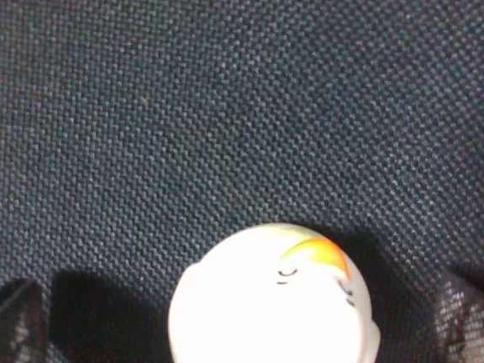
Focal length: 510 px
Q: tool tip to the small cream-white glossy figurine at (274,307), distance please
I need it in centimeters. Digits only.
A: 2.4
